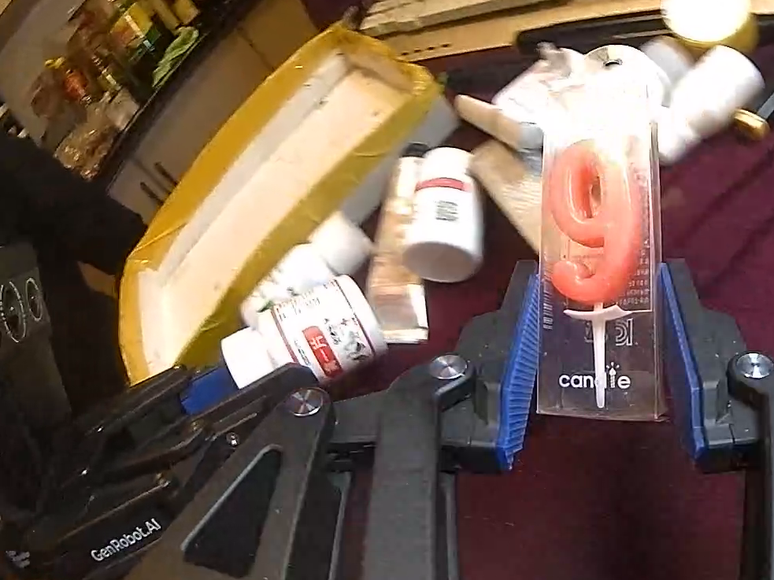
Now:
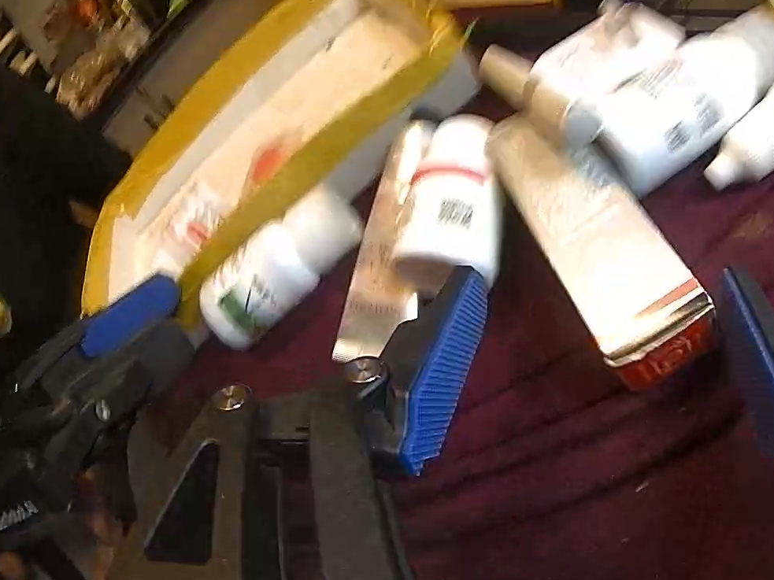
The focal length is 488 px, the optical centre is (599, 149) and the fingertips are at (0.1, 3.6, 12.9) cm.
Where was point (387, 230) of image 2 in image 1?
[393, 237]
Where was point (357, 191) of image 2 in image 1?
[363, 216]
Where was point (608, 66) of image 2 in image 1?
[552, 94]
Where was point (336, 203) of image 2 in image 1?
[351, 224]
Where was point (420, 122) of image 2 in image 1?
[412, 154]
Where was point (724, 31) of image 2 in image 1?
[633, 58]
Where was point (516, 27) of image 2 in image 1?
[481, 71]
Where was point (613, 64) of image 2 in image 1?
[556, 93]
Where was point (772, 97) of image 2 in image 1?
[674, 103]
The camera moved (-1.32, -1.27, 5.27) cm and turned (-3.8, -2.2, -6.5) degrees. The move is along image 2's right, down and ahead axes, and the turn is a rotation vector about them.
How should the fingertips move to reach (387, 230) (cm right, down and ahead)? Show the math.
Same point in image 1: (393, 237)
Lens distortion: large, but it mostly cancels out here
Corrected for the turn = (393, 237) rotated by (3.8, 2.2, 6.5) degrees = (410, 181)
Shift in y = 181 − 230 = -49 px
Pixels from centre = 181 − 149 = 32 px
Depth = (focal length × move down − pixels from centre × move ahead) ÷ shift = (488 × (-1.27) − 32 × 5.27) ÷ (-49) = (-619.76 − 168.64) ÷ (-49) = -788.4 ÷ (-49) = 16.1 cm
Right of the camera ≈ -7.6 cm
Down from the camera ≈ 2.9 cm
Offset = (right, down, depth) − fingertips = (-7.6, 2.9, 16.1) − (0.1, 3.6, 12.9) = (-7.7, -0.7, 3.2) cm
Would closing now pinch that exact spot? no
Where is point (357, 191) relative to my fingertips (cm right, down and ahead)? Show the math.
Same point in image 1: (363, 216)
Lens distortion: large, but it mostly cancels out here
Corrected for the turn = (363, 216) rotated by (3.8, 2.2, 6.5) degrees = (383, 157)
Shift in y = 157 − 191 = -34 px
Pixels from centre = 157 − 149 = 8 px
Depth = (focal length × move down − pixels from centre × move ahead) ÷ shift = (488 × (-1.27) − 8 × 5.27) ÷ (-34) = (-619.76 − 42.16) ÷ (-34) = -661.92 ÷ (-34) = 19.5 cm
Right of the camera ≈ -10.7 cm
Down from the camera ≈ 1.9 cm
Offset = (right, down, depth) − fingertips = (-10.7, 1.9, 19.5) − (0.1, 3.6, 12.9) = (-10.8, -1.7, 6.6) cm
Would closing now pinch that exact spot? no
